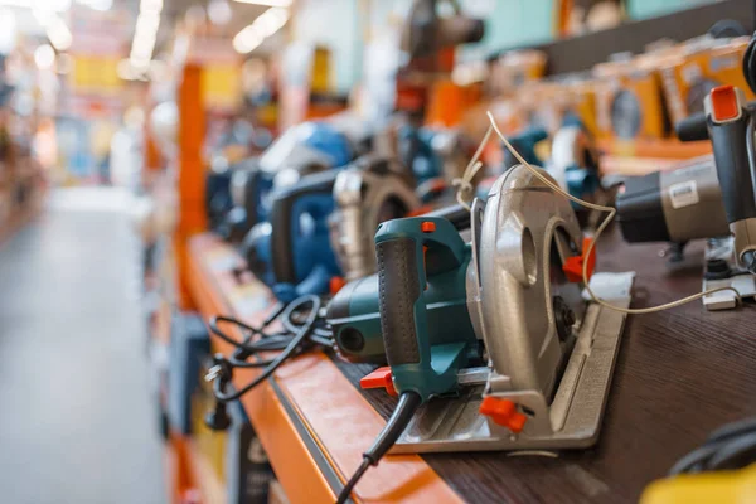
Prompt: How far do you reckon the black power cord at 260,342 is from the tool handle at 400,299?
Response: 35.5 cm

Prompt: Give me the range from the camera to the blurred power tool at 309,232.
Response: 136.6 cm

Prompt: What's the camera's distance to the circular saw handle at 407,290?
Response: 78.8 cm

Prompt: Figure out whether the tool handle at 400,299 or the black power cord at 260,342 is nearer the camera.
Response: The tool handle

